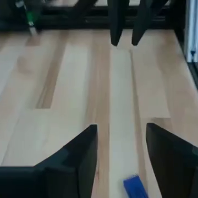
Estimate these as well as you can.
Find the gripper displacement, left-right and up-down in the camera view, that aligns it with the eraser at pixel [133, 187].
Answer:
right 2.1 cm and down 10.1 cm
In the direction the gripper is pointing, how far off is the eraser at pixel [133, 187]?
Answer:
5.4 cm
